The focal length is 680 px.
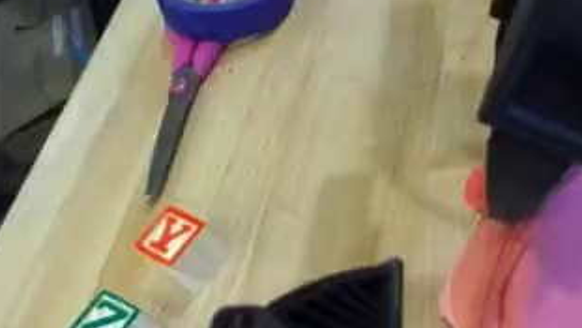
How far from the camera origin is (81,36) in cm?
206.7

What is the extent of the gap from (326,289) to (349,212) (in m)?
0.20

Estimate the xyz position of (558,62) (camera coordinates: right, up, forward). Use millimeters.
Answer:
(70, 27, 172)

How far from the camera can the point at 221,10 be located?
0.48 m

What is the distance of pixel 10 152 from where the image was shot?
6.355ft

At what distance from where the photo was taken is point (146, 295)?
388 millimetres

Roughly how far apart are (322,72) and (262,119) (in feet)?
0.17

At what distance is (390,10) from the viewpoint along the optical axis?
47.4 centimetres

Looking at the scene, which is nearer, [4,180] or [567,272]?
[567,272]

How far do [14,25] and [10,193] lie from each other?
1.906 feet

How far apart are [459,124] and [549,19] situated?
22.4 cm

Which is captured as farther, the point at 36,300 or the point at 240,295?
the point at 36,300

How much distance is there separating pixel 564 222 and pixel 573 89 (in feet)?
0.27

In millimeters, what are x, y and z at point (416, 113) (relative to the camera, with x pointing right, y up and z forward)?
(75, 30, 406)

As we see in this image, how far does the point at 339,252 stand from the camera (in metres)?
0.36

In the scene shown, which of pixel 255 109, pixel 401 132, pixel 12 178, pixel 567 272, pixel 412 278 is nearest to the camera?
pixel 567 272

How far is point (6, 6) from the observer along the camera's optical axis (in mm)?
2305

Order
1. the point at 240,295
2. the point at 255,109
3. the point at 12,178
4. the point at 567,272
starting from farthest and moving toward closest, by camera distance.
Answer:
the point at 12,178, the point at 255,109, the point at 240,295, the point at 567,272

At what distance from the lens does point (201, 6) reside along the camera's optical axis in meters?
0.48

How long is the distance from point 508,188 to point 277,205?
0.21m

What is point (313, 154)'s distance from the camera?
1.354ft

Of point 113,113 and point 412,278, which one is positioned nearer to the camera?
point 412,278

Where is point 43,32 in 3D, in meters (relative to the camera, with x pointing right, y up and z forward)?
(-0.692, 0.368, 2.139)
